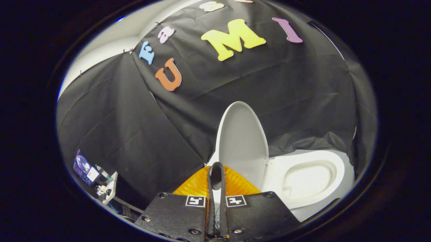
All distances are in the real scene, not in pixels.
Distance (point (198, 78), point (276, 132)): 96.8 centimeters
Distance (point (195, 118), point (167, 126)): 35.4 centimeters
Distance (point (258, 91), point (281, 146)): 71.7 centimeters
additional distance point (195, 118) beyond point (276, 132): 20.4 centimeters
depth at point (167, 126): 116.4 centimeters
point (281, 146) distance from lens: 99.2 centimeters
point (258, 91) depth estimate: 80.5 centimeters
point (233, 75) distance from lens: 78.8 centimeters
